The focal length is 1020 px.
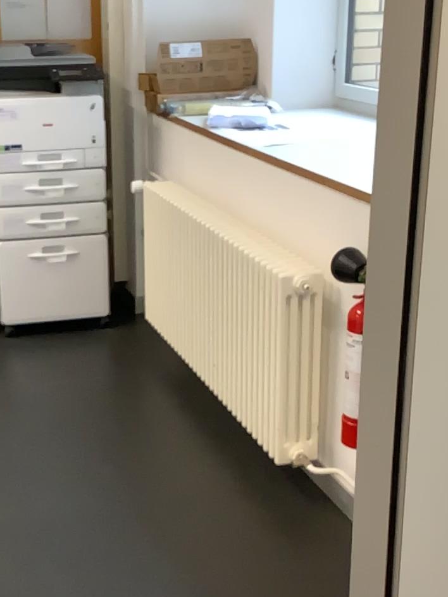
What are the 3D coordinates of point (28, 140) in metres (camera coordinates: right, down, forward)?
(-0.82, -0.67, 4.23)

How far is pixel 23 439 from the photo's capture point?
136 inches

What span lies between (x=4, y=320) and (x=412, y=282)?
269 cm

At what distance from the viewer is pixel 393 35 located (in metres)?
2.00

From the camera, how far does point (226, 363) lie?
3.41 m

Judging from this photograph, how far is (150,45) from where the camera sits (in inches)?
177

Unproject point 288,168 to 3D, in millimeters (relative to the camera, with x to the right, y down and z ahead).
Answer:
(202, -408, 3229)

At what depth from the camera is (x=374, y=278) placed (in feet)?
7.39

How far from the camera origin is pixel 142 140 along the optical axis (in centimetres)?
458

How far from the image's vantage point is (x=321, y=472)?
296cm

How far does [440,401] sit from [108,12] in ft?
10.4

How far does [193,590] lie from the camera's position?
2613 mm

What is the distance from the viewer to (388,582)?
231 cm

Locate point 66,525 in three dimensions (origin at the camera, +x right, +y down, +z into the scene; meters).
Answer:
(-0.46, 0.66, 2.93)
